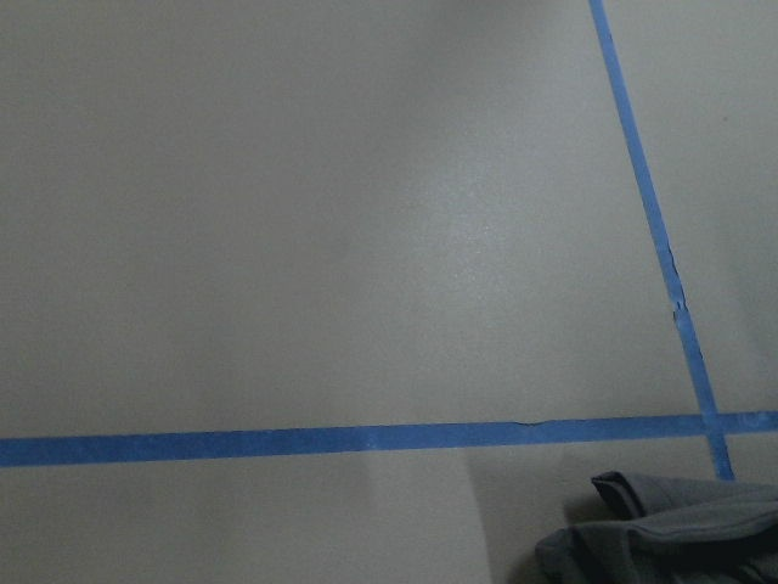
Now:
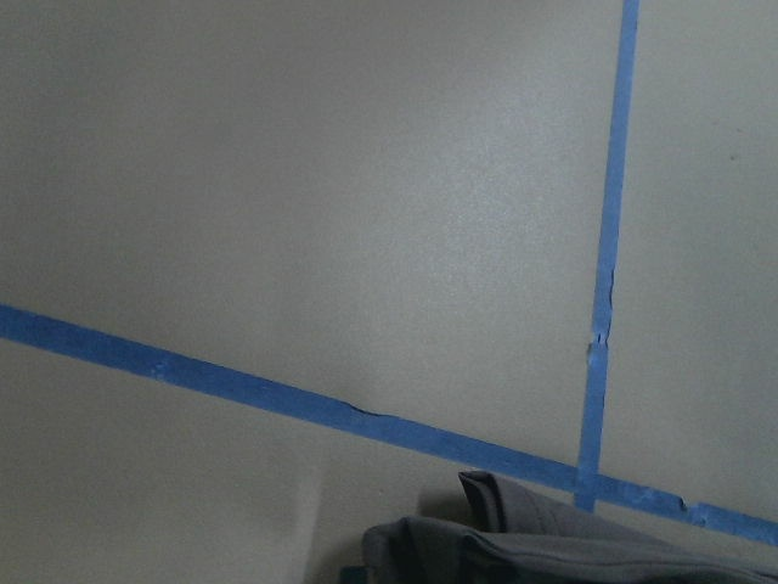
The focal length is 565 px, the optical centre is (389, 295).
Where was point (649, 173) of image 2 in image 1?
[666, 157]
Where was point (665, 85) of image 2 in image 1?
[651, 79]
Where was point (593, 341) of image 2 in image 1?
[675, 309]
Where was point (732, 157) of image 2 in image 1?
[725, 119]
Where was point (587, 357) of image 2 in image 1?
[675, 323]
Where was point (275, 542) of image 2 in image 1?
[503, 545]
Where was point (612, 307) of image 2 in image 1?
[678, 276]
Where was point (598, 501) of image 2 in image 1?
[727, 436]
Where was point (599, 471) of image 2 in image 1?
[719, 411]
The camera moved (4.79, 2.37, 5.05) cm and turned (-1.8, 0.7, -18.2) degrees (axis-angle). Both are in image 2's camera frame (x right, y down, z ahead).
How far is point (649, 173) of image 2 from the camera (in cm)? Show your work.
Same point in image 1: (666, 157)
Lens distortion: small
With the camera's turn undone = (666, 157) rotated by (1.8, -0.7, 18.2) degrees = (691, 232)
Shift in y = 232 − 173 = 59 px
Pixels from centre = 232 − 295 = -63 px
Depth = (focal length × move down − pixels from centre × move ahead) / shift = (565 × 2.37 − (-63) × 5.05) / 59 = (1339.05 − (-318.15)) / 59 = 1657.2 / 59 = 28.1 cm
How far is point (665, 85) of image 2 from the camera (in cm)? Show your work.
Same point in image 1: (651, 79)
Lens distortion: small
With the camera's turn undone = (651, 79) rotated by (1.8, -0.7, 18.2) degrees = (703, 153)
Shift in y = 153 − 85 = 68 px
Pixels from centre = 153 − 295 = -142 px
Depth = (focal length × move down − pixels from centre × move ahead) / shift = (565 × 2.37 − (-142) × 5.05) / 68 = (1339.05 − (-717.1)) / 68 = 2056.15 / 68 = 30.2 cm
